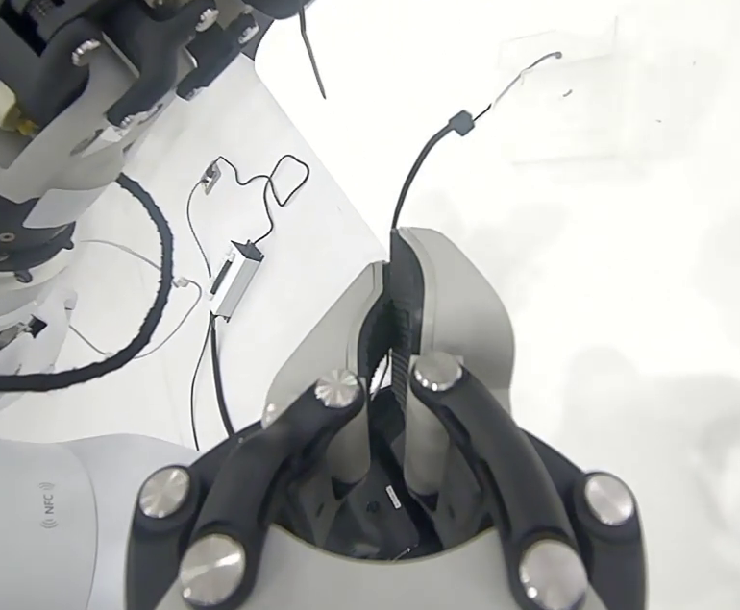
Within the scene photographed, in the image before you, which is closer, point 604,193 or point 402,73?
point 604,193

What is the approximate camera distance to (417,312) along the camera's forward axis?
0.103m

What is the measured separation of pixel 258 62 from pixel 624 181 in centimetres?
54.4

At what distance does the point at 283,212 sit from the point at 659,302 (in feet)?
4.666

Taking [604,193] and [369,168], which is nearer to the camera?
[604,193]

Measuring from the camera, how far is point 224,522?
6.7cm

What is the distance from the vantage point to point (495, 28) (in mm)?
409

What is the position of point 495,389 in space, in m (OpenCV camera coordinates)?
(0.028, 0.018, 0.099)

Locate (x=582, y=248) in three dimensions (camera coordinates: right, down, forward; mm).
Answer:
(161, -42, 333)

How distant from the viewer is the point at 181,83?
0.485 feet

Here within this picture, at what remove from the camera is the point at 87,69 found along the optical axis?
0.336 ft

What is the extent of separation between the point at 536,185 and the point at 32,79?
13.54 inches

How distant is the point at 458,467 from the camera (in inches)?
3.26

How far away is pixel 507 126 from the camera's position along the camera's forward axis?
0.385 metres

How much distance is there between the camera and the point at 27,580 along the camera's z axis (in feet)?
1.100

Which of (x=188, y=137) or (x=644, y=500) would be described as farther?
(x=188, y=137)

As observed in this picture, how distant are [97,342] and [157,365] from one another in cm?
61.9

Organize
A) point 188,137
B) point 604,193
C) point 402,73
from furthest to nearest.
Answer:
1. point 188,137
2. point 402,73
3. point 604,193

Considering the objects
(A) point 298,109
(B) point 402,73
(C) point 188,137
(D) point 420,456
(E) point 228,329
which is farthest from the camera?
(C) point 188,137

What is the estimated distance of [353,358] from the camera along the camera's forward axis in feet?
0.313

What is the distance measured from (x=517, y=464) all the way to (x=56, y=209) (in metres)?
0.152

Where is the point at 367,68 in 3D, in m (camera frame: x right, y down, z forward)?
(0.004, -0.271, 0.504)

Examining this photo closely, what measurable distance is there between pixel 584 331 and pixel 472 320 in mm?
264
